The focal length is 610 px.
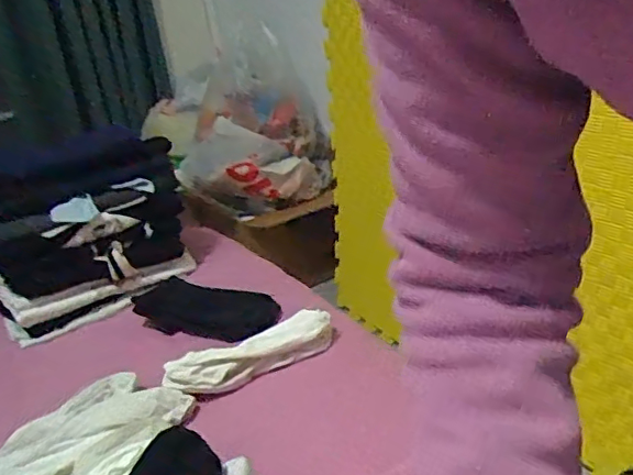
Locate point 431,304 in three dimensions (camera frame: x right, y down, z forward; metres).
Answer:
(0.061, 0.035, 0.323)

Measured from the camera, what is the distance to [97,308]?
0.91m

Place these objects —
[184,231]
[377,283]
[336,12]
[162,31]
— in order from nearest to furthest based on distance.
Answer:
1. [184,231]
2. [336,12]
3. [377,283]
4. [162,31]

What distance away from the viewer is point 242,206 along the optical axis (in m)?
1.75

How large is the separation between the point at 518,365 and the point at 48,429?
1.737 ft

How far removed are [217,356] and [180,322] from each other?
0.19 meters

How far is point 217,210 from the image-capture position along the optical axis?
1749 mm

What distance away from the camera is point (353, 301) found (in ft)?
5.70

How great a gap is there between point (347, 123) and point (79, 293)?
94.3 cm

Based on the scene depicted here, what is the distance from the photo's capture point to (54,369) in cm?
87.5

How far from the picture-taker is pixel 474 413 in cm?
29.2

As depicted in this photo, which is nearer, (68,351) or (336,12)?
(68,351)

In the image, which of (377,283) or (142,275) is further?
(377,283)

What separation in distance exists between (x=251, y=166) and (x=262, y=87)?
227mm

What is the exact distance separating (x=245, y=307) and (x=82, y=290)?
0.784 feet

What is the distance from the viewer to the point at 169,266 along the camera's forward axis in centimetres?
98.0

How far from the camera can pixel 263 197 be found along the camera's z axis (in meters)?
1.74

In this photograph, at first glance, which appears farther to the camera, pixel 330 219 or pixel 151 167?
pixel 330 219

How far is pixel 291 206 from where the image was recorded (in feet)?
5.78

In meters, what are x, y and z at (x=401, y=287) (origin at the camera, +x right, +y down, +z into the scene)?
(0.047, 0.028, 0.339)

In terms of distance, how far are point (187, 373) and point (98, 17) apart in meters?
1.73

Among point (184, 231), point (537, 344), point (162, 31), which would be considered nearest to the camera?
point (537, 344)

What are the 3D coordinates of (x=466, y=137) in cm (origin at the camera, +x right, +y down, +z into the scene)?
(6.7, -4.4, 27.3)
